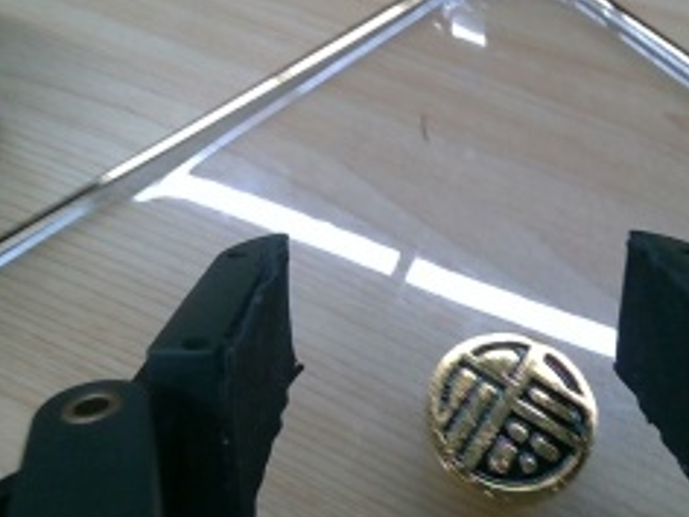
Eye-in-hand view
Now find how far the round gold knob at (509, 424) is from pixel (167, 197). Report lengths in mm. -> Approximately 117 mm.
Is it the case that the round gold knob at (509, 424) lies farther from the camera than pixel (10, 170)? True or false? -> False.
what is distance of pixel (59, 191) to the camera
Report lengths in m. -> Approximately 0.192 m.
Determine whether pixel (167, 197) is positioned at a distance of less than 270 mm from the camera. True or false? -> True.
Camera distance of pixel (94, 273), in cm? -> Approximately 17.8 cm.
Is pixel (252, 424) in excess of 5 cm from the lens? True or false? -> True.
